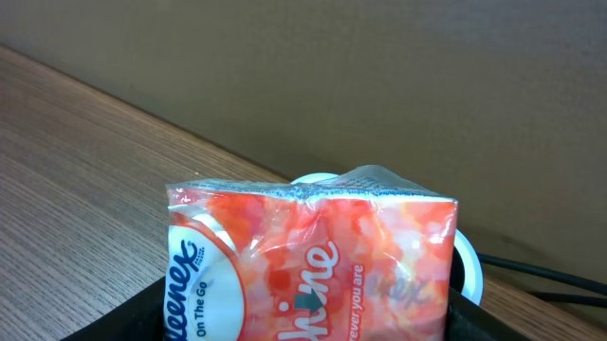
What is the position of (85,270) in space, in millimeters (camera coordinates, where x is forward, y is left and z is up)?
(203, 143, -67)

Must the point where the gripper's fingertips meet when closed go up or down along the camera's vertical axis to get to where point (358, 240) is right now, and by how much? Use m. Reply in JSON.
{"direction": "up", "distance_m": 0.020}

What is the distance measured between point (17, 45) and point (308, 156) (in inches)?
16.99

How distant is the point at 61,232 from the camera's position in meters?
0.222

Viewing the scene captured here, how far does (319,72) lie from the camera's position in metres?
0.202

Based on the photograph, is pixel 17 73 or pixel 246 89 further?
pixel 17 73

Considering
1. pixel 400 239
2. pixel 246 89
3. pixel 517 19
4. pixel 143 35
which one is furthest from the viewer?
pixel 143 35

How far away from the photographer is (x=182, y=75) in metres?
0.274

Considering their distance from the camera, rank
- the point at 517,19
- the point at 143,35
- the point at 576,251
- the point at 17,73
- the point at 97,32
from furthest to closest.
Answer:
the point at 17,73 → the point at 97,32 → the point at 143,35 → the point at 576,251 → the point at 517,19

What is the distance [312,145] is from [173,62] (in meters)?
0.145

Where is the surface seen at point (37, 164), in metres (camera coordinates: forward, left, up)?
(0.266, 0.229, 0.005)

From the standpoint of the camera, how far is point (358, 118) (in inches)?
8.21

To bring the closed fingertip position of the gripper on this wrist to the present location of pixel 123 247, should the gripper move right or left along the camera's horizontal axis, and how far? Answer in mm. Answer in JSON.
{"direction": "left", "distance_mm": 124}

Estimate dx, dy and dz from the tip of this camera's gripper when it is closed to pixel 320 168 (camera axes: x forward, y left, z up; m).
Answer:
(0.164, -0.017, 0.036)

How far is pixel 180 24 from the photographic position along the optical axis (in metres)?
0.236

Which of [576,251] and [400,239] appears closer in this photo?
[400,239]

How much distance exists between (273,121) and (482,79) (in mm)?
151

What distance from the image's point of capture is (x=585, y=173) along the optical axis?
15.6 cm

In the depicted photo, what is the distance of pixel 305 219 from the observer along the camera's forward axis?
65 mm

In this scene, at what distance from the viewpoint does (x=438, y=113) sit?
0.177 meters

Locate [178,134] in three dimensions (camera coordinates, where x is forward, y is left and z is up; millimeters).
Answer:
(300, 119, 35)

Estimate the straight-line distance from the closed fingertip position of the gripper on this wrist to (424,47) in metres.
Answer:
0.134

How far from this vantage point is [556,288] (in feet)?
0.656

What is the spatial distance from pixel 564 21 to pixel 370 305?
0.143m

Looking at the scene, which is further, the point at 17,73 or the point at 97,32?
the point at 17,73

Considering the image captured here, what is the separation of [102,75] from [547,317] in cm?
45.3

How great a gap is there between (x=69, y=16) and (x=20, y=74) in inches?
4.94
